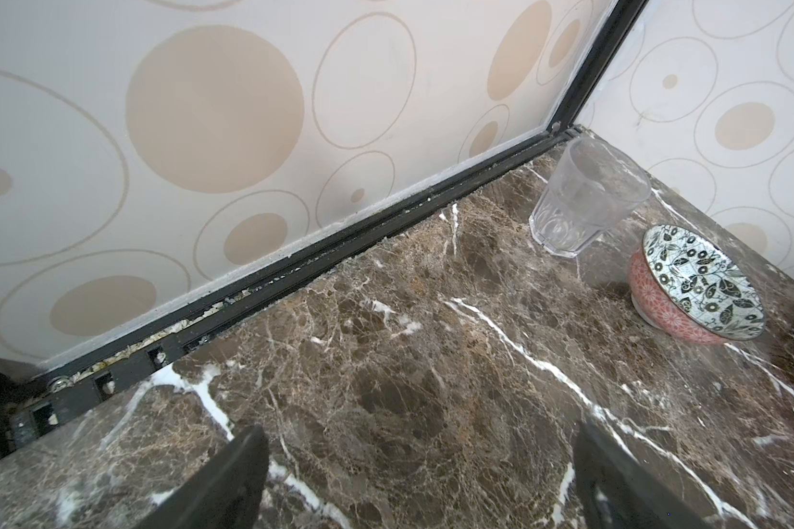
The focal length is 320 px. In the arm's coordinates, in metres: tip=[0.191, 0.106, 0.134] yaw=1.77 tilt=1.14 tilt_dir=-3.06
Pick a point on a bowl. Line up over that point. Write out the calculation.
Bowl: at (693, 293)
Going straight down, the gripper lands at: (365, 488)
Error right in the picture ~ 0.323 m
Error up in the picture ~ 0.162 m
Picture right, in the arm's axes = (cos(yaw), sin(yaw)) = (cos(1.77), sin(1.77)) = (-0.198, 0.980)
Picture up, in the arm's axes = (-sin(yaw), cos(yaw)) = (-0.980, -0.198)
Move = error right * picture right + error up * picture up = 0.323 * (-0.198, 0.980) + 0.162 * (-0.980, -0.198) = (-0.223, 0.284) m
Goal = tip + move = (0.191, 0.106) + (-0.223, 0.284) = (-0.032, 0.390) m
Length of the move = sqrt((-0.223)**2 + 0.284**2) = 0.361 m
Lined up already (within 0.02 m)? 0.361 >= 0.02, so no
